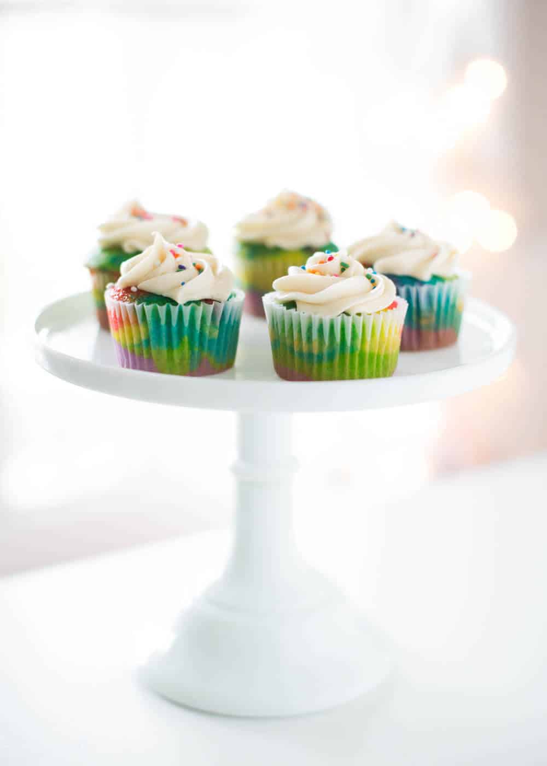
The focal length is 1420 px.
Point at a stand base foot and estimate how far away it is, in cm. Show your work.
Location: (269, 660)
Edges: (141, 671), (387, 653)
Size in pixels = √((387 - 141)² + (671 - 653)²) = 247 px
Actual size ≈ 13.2 cm
Distance from the camera = focal length · actual size / size in pixels = 1420 · 13.2 / 247 = 75.9 cm
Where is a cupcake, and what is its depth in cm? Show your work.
Location: (335, 321)
Edges: (266, 315), (402, 325)
Size in pixels = √((402 - 266)² + (325 - 315)²) = 136 px
Actual size ≈ 6.7 cm
Distance from the camera = focal length · actual size / size in pixels = 1420 · 6.7 / 136 = 70.0 cm
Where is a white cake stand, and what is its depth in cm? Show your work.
Location: (265, 569)
Edges: (261, 320), (269, 714)
Size in pixels = √((269 - 261)² + (714 - 320)²) = 394 px
Actual size ≈ 21.1 cm
Distance from the camera = focal length · actual size / size in pixels = 1420 · 21.1 / 394 = 76.0 cm
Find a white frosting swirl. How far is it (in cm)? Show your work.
Location: (335, 286)
Edges: (273, 283), (394, 291)
Size in pixels = √((394 - 273)² + (291 - 283)²) = 121 px
Actual size ≈ 5.9 cm
Distance from the camera = focal length · actual size / size in pixels = 1420 · 5.9 / 121 = 69.2 cm
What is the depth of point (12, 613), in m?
0.85
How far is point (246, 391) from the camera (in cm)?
65.3
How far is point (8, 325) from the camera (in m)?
0.99
